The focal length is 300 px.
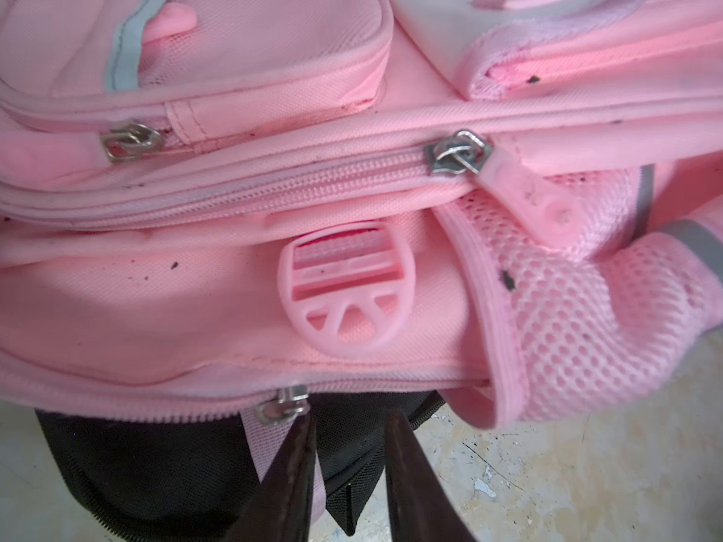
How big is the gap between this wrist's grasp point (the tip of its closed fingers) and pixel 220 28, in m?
0.132

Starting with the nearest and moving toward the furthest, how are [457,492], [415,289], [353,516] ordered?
[415,289] < [353,516] < [457,492]

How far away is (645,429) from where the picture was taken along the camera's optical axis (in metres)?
0.345

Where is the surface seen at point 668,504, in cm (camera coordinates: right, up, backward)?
(30.2, -21.6, -32.2)

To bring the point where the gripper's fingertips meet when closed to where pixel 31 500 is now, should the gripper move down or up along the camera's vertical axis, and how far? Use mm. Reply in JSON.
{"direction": "down", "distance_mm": 70}

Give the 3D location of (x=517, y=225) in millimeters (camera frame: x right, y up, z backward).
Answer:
(41, 11, -82)

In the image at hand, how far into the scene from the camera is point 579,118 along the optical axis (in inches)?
3.28

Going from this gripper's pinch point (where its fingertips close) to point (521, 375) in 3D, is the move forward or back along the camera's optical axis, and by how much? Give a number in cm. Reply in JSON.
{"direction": "back", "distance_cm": 2.3}

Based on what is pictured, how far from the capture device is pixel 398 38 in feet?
0.325

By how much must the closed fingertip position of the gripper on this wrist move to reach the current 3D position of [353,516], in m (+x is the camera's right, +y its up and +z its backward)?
(0.000, -0.088, -0.087)

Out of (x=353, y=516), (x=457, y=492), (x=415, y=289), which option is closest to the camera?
(x=415, y=289)

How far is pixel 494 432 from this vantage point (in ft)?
0.909

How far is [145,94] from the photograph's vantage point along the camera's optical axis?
3.22 inches

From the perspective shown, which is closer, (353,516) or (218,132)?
(218,132)

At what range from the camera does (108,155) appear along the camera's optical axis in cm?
8.5

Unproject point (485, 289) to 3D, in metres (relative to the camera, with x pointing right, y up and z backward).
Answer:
(0.030, -0.004, -0.077)

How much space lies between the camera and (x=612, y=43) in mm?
85

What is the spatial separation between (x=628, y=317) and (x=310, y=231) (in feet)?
0.265

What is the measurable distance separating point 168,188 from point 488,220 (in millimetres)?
90

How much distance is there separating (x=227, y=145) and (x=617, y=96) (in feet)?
0.369

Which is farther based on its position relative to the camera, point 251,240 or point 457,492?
point 457,492

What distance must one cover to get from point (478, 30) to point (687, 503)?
1.574 feet

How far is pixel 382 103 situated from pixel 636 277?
0.077 metres

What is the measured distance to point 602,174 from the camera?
0.277ft

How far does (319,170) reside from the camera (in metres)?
0.083

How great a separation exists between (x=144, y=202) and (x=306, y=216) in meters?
0.047

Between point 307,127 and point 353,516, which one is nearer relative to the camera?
point 307,127
